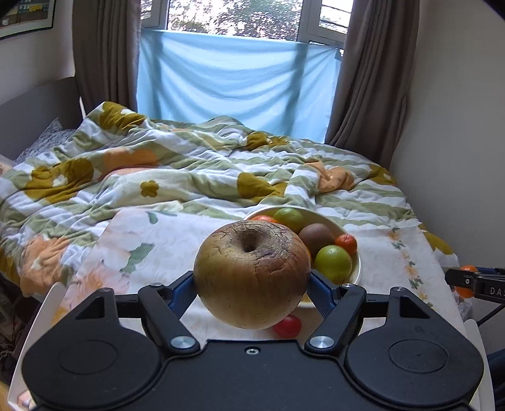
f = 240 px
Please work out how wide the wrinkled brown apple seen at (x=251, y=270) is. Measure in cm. Around 6.1 cm across.
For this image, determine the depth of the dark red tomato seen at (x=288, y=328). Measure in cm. The dark red tomato seen at (x=288, y=328) sits about 24.9 cm away.
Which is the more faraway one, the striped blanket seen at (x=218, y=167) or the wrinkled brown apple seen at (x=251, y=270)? The striped blanket.
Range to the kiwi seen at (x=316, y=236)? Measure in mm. Somewhere near 339 mm.
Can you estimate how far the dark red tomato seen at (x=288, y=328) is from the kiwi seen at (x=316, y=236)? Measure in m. Estimated: 0.146 m.
